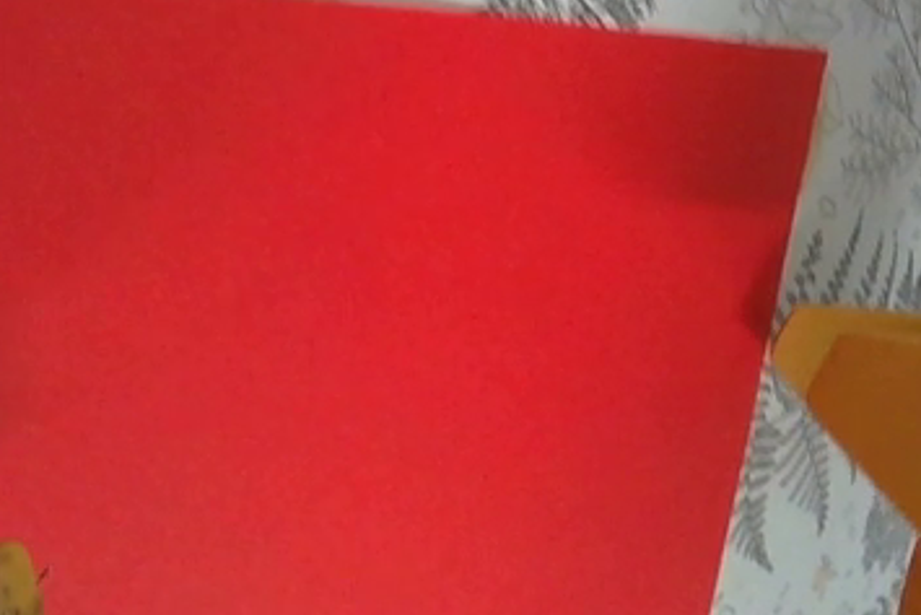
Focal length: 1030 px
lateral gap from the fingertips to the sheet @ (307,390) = left 2.2 cm
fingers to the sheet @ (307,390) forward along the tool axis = 4.9 cm
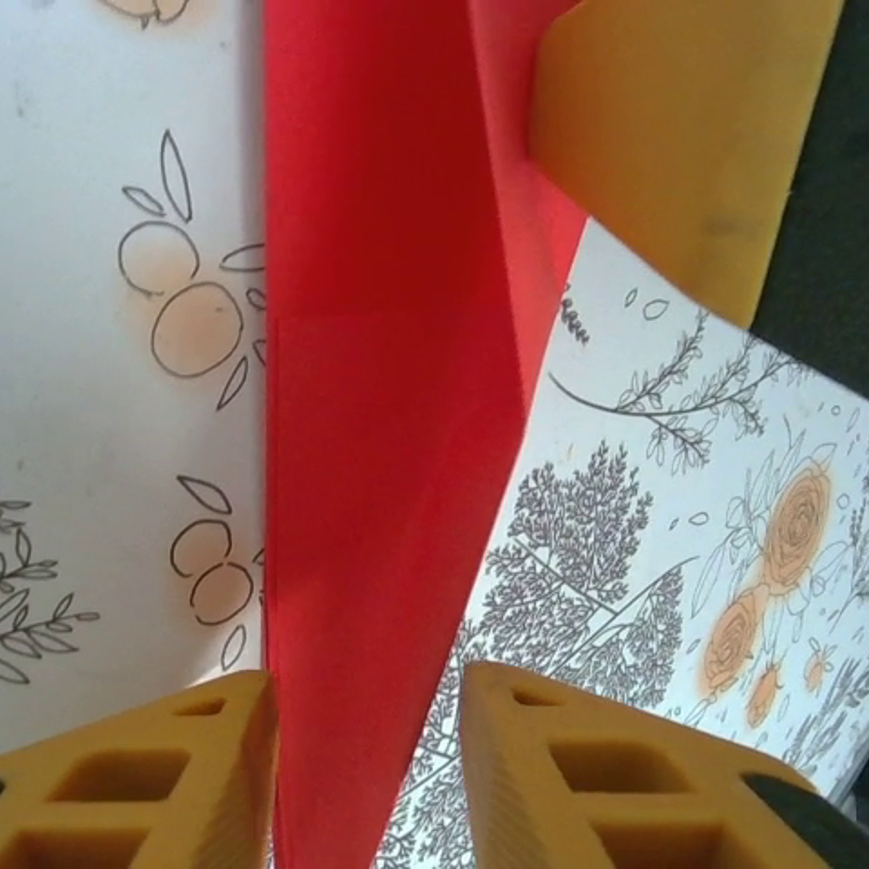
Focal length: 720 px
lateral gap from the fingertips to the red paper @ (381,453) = right 0.2 cm
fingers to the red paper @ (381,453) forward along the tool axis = 2.6 cm
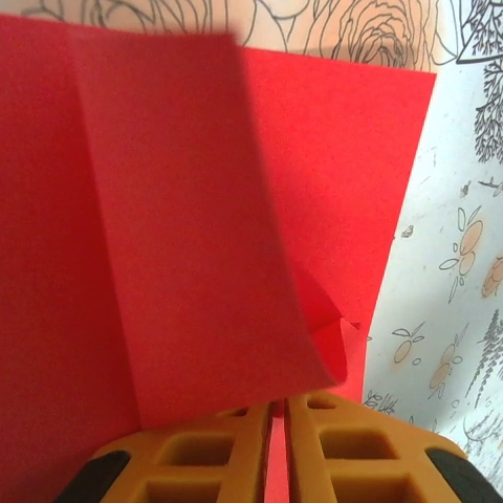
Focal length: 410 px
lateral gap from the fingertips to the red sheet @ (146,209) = left 1.8 cm
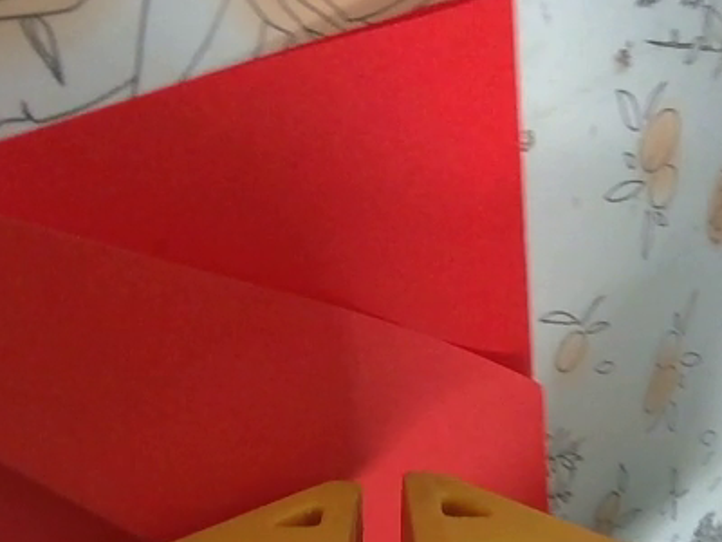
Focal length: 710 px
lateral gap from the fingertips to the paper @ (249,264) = left 1.5 cm
